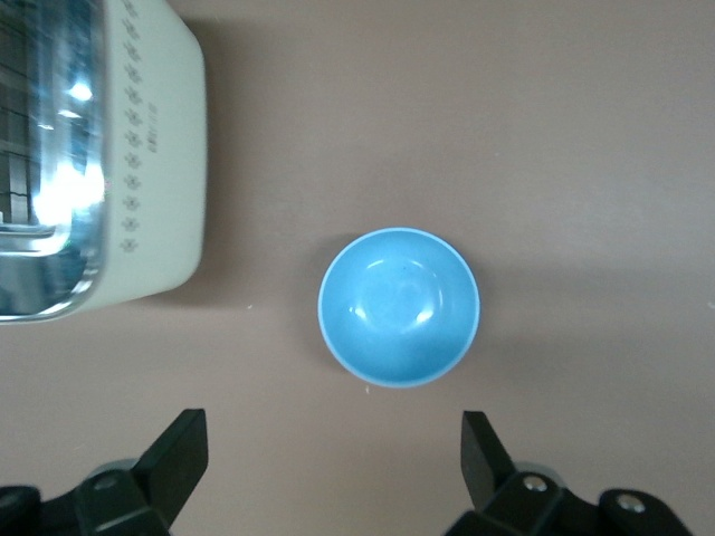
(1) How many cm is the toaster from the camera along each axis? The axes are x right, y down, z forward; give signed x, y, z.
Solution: (-14.2, -10.4, 23.6)
